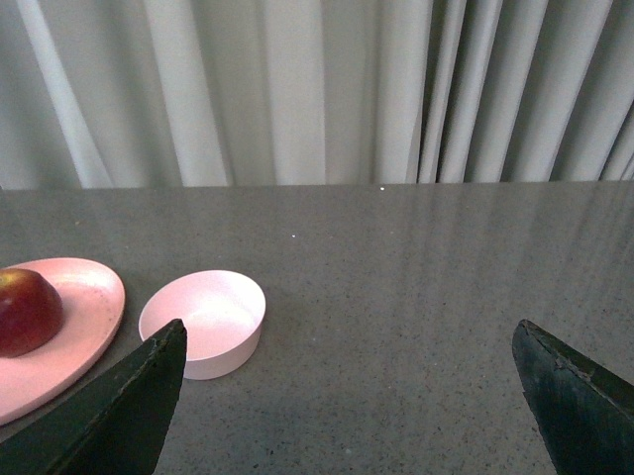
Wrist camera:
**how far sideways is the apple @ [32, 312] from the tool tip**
left 286 mm

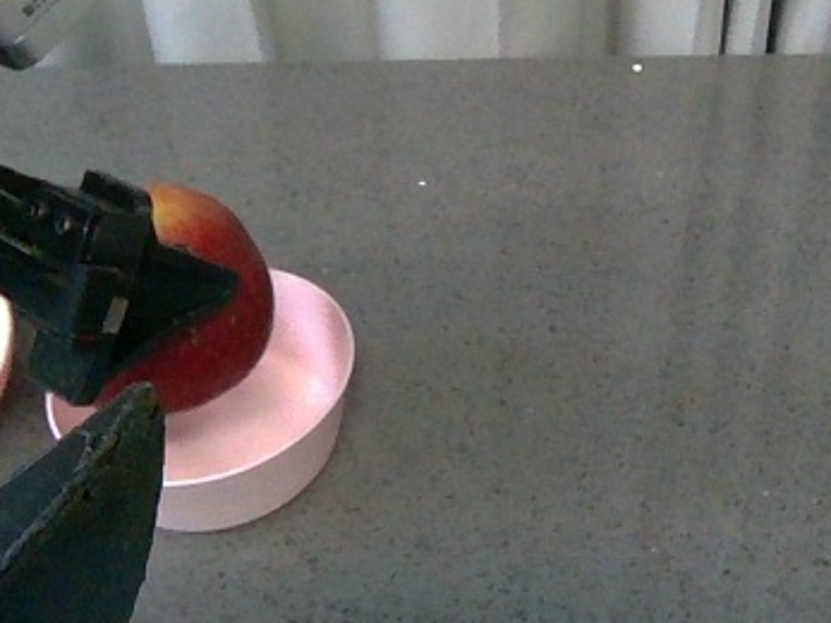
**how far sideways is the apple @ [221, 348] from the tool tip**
left 105 mm

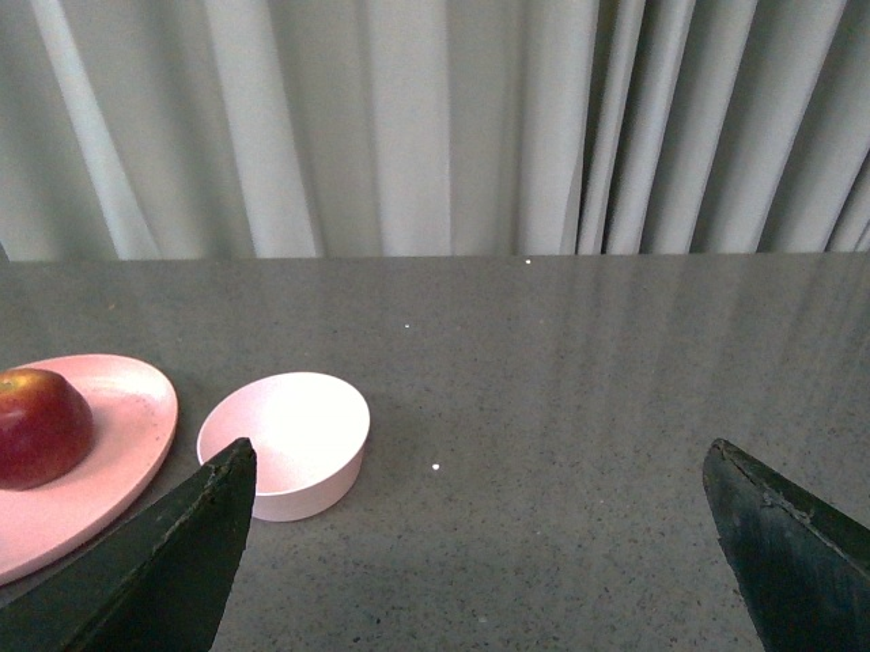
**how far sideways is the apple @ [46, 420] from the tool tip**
left 285 mm

